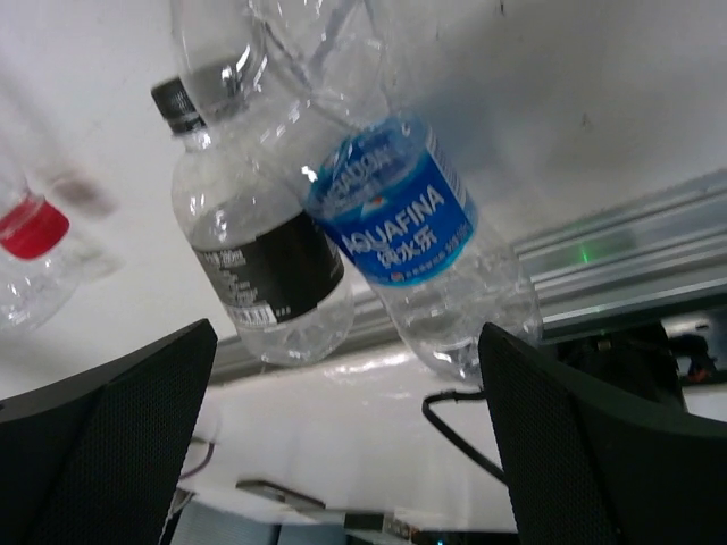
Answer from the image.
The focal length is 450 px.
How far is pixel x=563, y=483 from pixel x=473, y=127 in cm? 14.3cm
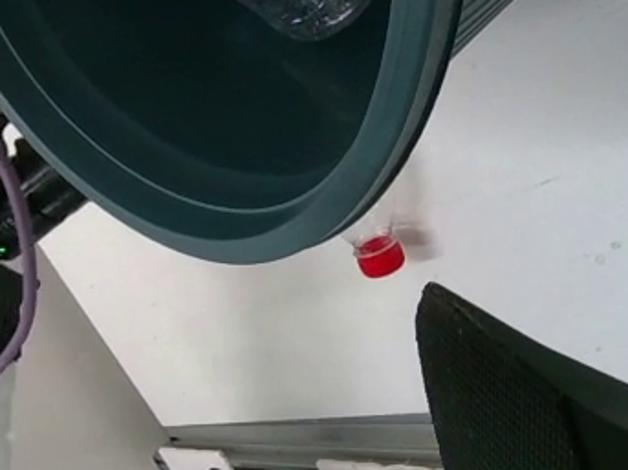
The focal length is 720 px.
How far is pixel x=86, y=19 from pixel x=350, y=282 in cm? 35.7cm
